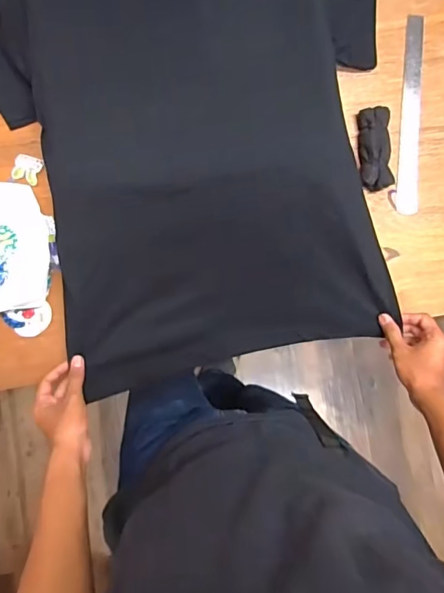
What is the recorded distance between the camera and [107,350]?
2.312 ft

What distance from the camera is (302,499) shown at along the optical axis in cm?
39.9

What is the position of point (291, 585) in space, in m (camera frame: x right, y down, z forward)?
(0.043, 0.182, 0.309)

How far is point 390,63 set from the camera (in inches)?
27.94

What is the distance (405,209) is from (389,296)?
0.485 feet

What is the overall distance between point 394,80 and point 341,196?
0.783 feet

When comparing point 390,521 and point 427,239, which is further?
point 427,239

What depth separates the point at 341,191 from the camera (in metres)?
0.654

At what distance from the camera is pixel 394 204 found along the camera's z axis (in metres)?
0.726

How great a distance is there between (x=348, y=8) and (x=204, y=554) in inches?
29.70

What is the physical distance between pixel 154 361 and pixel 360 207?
1.335ft

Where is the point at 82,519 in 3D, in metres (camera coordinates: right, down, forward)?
(-0.162, 0.254, 0.534)

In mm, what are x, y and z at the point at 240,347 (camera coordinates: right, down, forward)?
(29, 83, 772)

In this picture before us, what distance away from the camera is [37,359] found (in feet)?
2.311

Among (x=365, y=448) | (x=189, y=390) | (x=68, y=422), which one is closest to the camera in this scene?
(x=68, y=422)

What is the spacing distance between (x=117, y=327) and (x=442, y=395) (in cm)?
46.1

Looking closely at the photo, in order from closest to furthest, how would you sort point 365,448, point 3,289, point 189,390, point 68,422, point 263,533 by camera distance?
point 263,533
point 68,422
point 3,289
point 189,390
point 365,448

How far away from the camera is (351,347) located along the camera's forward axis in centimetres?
154.3

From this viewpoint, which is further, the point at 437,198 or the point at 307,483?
the point at 437,198

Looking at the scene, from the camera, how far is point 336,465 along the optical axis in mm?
491

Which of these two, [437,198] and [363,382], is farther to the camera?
[363,382]

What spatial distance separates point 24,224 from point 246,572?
22.17 inches

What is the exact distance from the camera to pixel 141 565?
0.363 metres
